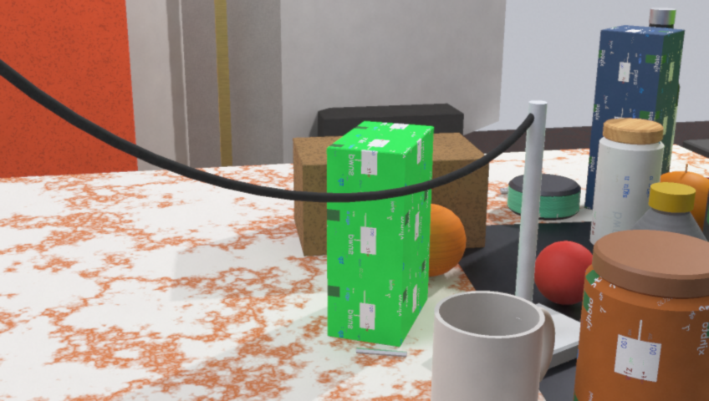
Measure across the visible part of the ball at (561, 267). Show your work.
True span ≈ 5.5 cm
Edges: (553, 302), (568, 241)
Apparent span = √((568 − 553)² + (302 − 241)²) = 63 px
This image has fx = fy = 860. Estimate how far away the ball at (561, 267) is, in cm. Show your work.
Distance = focal length × true span / apparent span = 860 × 5.5 / 63 = 75.1 cm
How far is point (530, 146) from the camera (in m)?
0.630
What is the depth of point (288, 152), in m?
3.969
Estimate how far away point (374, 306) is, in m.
0.689
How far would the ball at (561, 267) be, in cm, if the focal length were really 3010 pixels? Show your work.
Distance = focal length × true span / apparent span = 3010 × 5.5 / 63 = 262.8 cm
